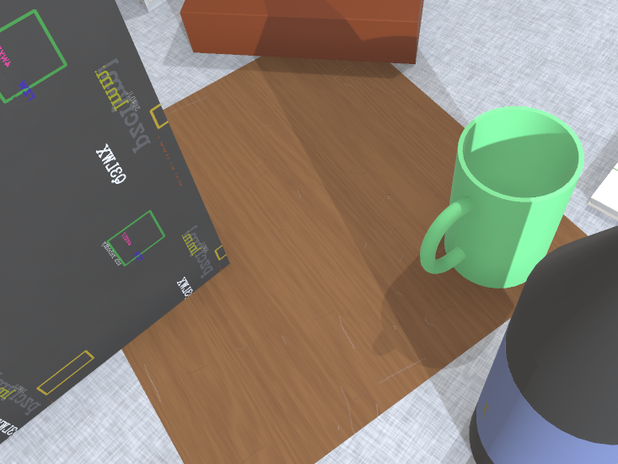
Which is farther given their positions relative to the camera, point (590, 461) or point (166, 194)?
point (166, 194)

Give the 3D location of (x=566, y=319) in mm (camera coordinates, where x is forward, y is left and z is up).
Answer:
(222, -91, -31)

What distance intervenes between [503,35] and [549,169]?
0.220 m

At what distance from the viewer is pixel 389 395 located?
1.393 ft

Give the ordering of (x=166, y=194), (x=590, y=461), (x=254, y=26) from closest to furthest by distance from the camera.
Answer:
(x=590, y=461), (x=166, y=194), (x=254, y=26)

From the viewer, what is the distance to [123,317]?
44.0cm

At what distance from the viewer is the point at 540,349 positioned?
0.236m

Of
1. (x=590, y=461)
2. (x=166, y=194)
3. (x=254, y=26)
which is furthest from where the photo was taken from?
(x=254, y=26)

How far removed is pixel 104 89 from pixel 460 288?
281 mm

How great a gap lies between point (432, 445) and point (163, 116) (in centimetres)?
26.1

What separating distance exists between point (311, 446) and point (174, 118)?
320 millimetres

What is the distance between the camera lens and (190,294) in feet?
1.572

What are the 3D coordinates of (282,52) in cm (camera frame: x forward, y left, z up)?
(60.0, 2.6, 17.0)

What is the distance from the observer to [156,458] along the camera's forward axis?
419 millimetres

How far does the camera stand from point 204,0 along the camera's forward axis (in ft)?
1.921

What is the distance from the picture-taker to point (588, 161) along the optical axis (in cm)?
50.6

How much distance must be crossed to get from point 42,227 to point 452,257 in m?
0.263

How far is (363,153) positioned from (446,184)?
0.245 ft

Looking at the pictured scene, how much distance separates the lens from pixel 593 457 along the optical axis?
0.273 metres

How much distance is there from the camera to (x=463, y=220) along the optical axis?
0.413 meters

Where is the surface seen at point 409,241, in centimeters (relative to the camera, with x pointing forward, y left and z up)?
(48.5, -7.7, -0.7)
